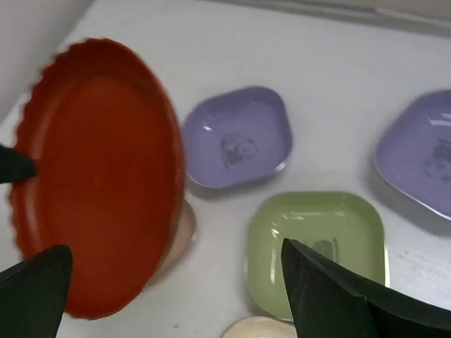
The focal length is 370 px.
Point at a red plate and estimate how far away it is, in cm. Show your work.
Pixel: (98, 129)
Opposite edges: (84, 317), (112, 41)
Size in the image = sqrt((112 - 84)^2 + (317 - 41)^2) = 277 px
Real size ≈ 16.6 cm
Depth = focal length * real size / size in the image = 370 * 16.6 / 277 = 22.2 cm
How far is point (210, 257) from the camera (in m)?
0.47
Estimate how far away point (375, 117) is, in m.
0.46
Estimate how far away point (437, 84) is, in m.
0.45
